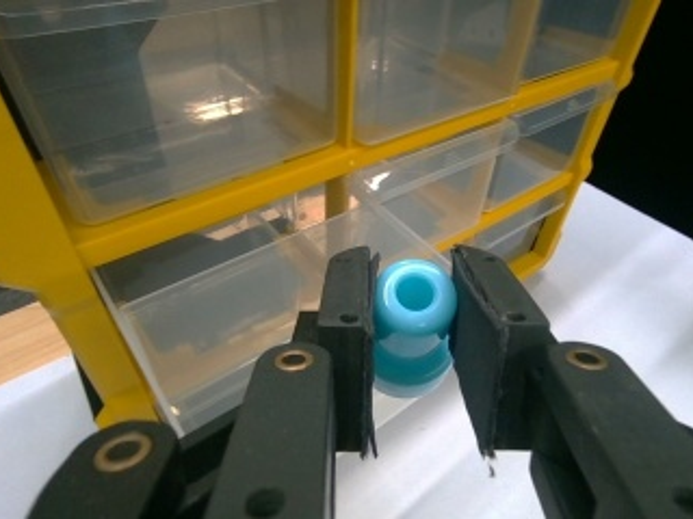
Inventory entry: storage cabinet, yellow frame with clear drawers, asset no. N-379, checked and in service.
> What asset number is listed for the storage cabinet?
N-379
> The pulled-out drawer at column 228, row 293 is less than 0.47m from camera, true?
Yep
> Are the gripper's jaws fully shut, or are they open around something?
Partly open, around a blue object
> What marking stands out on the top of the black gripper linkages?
They have round, brass-coloured rings set into the black surface.
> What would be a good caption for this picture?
A robot gripper works in front of a yellow-framed storage cabinet with clear drawers.
